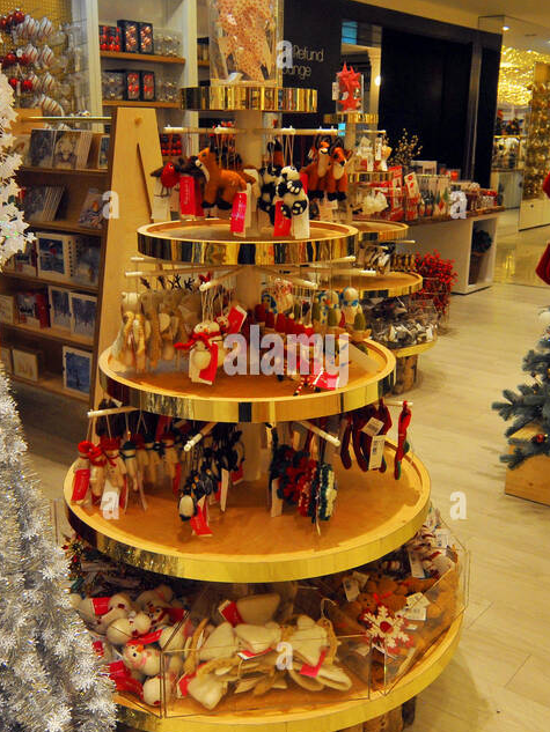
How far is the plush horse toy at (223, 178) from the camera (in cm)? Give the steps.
Opposite edges: (208, 149), (208, 204)
Physical size: about 17.6 cm
Size in the image = 204 - 149 = 55 px
Focal length: about 770 px
Distance from the camera = focal length * physical size / size in the image = 770 * 17.6 / 55 = 246.4 cm
